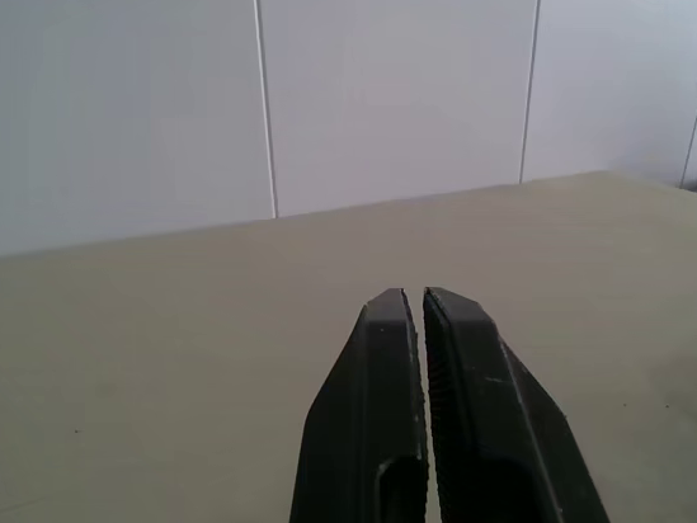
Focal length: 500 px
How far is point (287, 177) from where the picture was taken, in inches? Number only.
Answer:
25.3
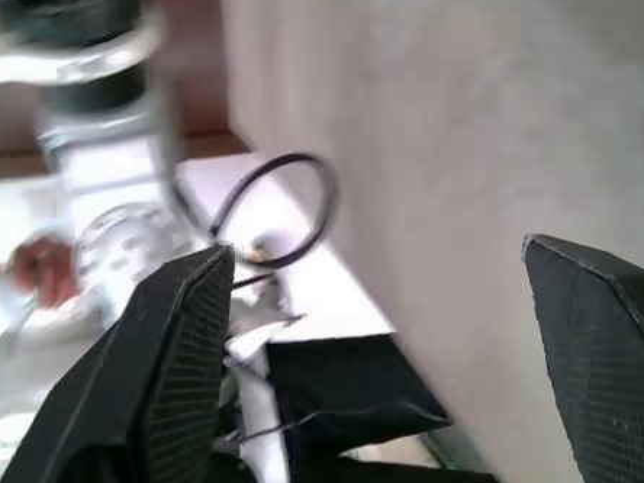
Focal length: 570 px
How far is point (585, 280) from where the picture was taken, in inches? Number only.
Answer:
3.2
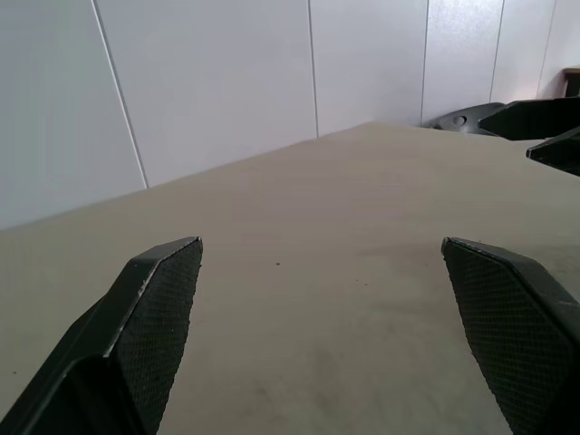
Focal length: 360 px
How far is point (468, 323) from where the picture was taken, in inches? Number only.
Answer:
3.6
